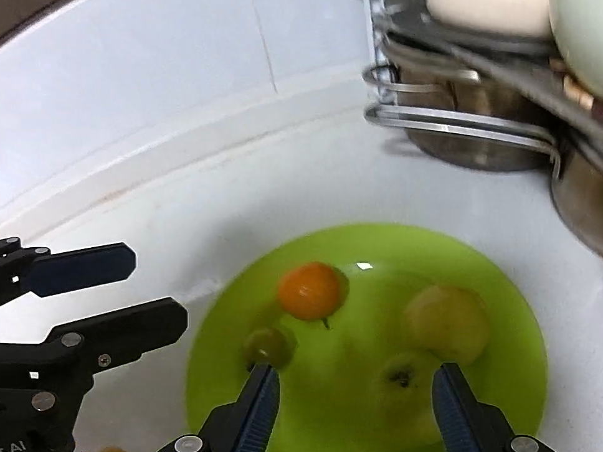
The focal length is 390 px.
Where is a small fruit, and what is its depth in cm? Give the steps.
Location: (310, 293)
Endpoints: (276, 291), (342, 291)
Apparent span = 342 − 276 = 66 px
True span ≈ 4.2 cm
Depth = focal length × true span ÷ apparent span = 390 × 4.2 ÷ 66 = 24.8 cm
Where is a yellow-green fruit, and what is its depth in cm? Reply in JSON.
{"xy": [445, 322], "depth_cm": 19.4}
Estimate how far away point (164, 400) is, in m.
0.229
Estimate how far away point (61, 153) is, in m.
0.351
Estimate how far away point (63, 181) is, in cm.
36.7
